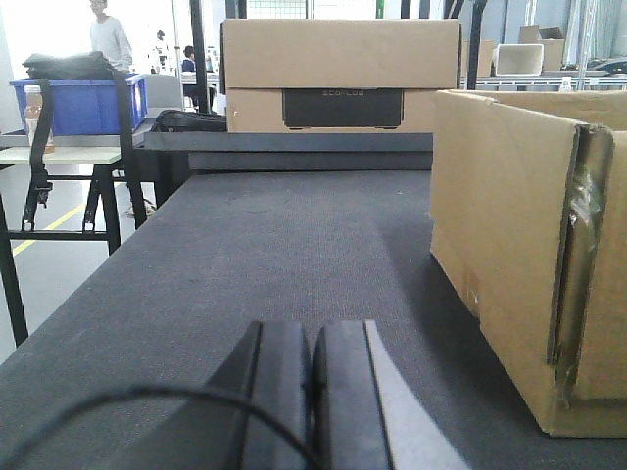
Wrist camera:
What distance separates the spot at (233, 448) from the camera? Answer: approx. 6.5 cm
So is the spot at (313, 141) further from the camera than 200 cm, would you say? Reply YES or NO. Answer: NO
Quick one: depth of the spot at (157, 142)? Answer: approx. 102.0 cm
